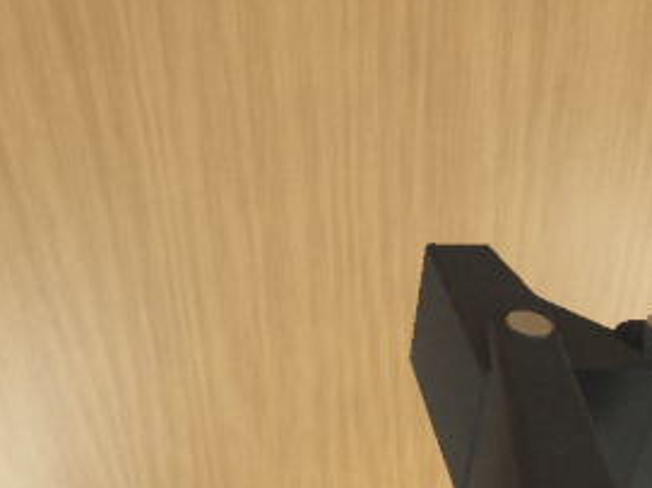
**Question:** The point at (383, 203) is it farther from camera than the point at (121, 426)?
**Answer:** No

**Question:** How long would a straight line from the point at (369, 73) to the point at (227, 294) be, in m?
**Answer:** Approximately 0.079 m

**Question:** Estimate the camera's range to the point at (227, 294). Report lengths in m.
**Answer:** Approximately 0.209 m

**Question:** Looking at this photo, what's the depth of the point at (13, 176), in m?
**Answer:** Approximately 0.182 m

